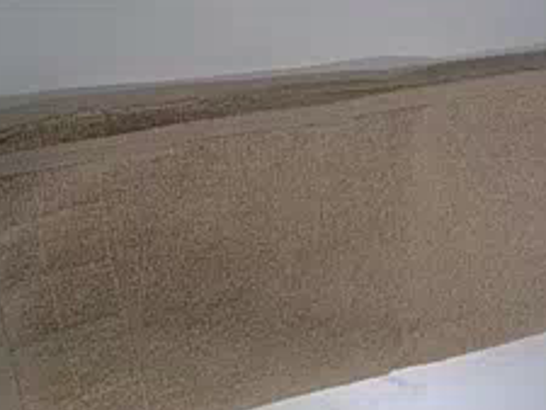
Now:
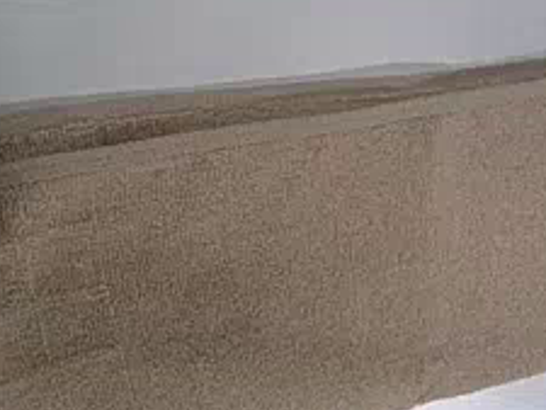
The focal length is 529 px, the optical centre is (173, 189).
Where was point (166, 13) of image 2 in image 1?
[170, 10]
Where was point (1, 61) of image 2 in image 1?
[18, 55]
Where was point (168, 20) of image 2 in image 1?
[172, 17]
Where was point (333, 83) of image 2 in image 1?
[326, 76]
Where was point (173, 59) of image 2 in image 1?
[177, 53]
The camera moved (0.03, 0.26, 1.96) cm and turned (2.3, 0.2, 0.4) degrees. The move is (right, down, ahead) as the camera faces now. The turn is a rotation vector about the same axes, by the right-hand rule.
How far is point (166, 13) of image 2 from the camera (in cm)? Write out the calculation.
Same point in image 1: (170, 10)
Lens distortion: small
With the camera's turn undone = (170, 10) rotated by (-2.3, -0.2, -0.4) degrees = (167, 33)
Disparity in y = 33 − 13 = 20 px
Pixels from centre = 33 − 189 = -156 px
Depth = (focal length × move down − pixels from centre × move ahead) / disparity = (529 × 0.26 − (-156) × 1.96) / 20 = (137.54 − (-305.76)) / 20 = 443.3 / 20 = 22.2 cm
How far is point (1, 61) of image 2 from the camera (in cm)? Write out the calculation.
Same point in image 1: (18, 55)
Lens distortion: small
With the camera's turn undone = (18, 55) rotated by (-2.3, -0.2, -0.4) degrees = (17, 78)
Disparity in y = 78 − 61 = 17 px
Pixels from centre = 78 − 189 = -111 px
Depth = (focal length × move down − pixels from centre × move ahead) / disparity = (529 × 0.26 − (-111) × 1.96) / 17 = (137.54 − (-217.56)) / 17 = 355.1 / 17 = 20.9 cm
